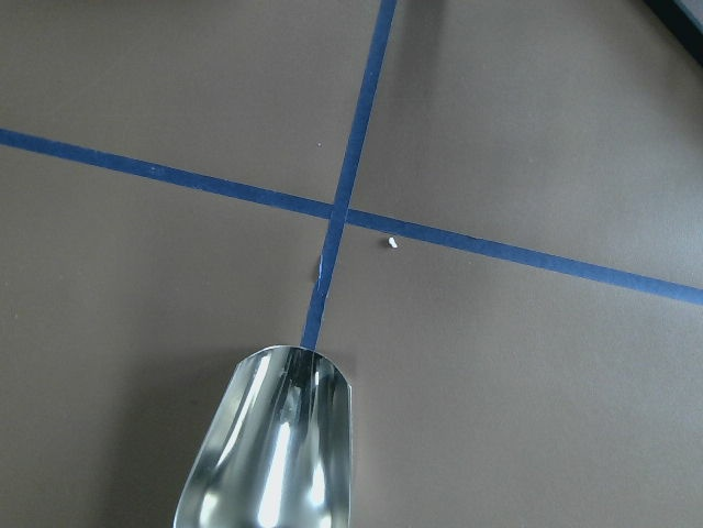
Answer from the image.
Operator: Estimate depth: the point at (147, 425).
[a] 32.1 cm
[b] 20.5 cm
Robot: [a] 32.1 cm
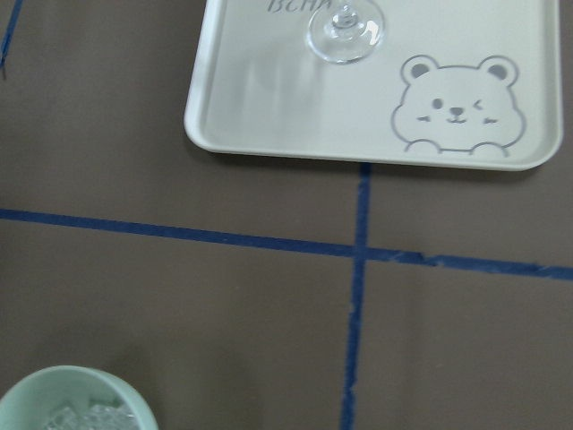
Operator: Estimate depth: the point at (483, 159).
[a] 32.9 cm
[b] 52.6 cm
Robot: [a] 32.9 cm
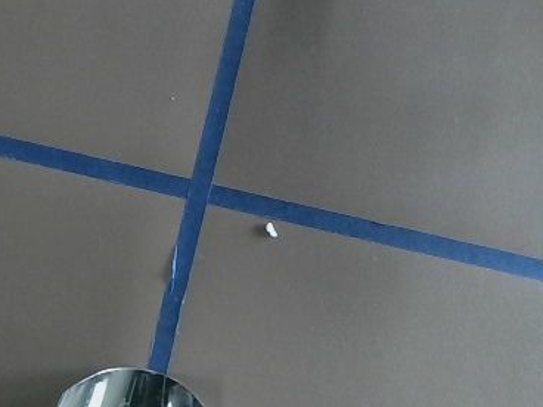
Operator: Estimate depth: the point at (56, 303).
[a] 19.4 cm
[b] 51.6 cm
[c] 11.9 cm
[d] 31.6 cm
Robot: [d] 31.6 cm
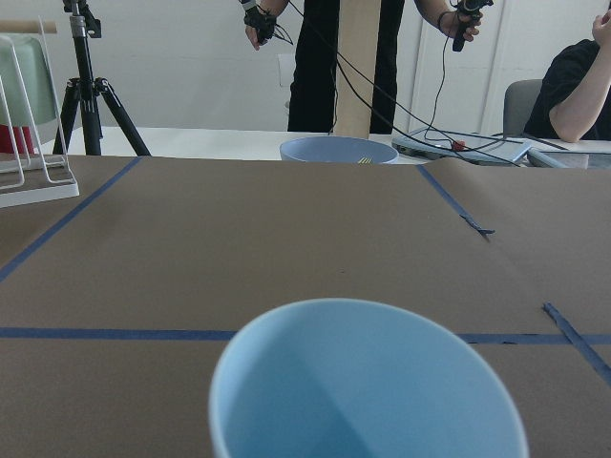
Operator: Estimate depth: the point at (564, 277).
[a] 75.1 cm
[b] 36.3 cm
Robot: [b] 36.3 cm
